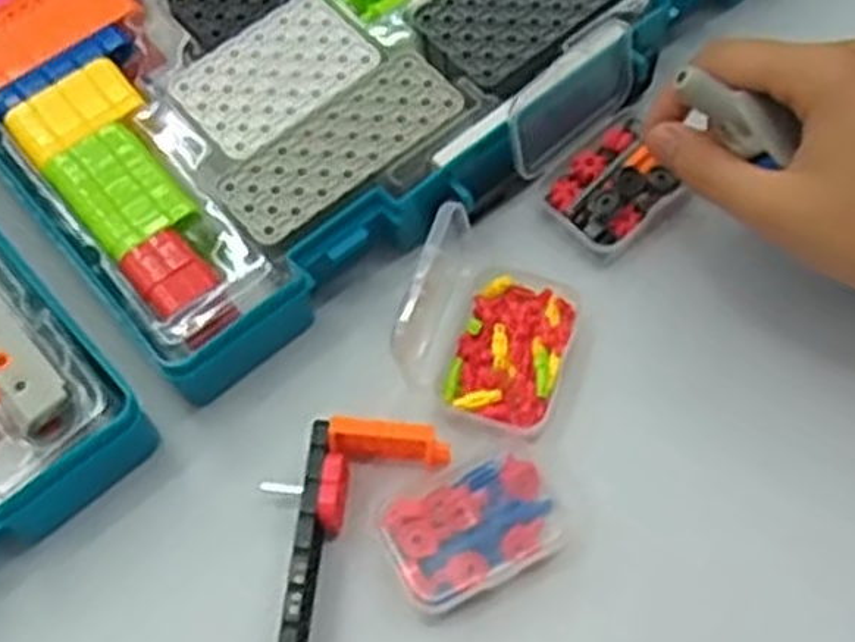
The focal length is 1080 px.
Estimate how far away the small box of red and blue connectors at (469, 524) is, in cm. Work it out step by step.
Edge pixels: (395, 567), (553, 499)
Physical size ≈ 6.2 cm
Size in pixels = sqrt((553 - 395)^2 + (567 - 499)^2) = 172 px
Distance from the camera = focal length * physical size / size in pixels = 1080 * 6.2 / 172 = 38.9 cm
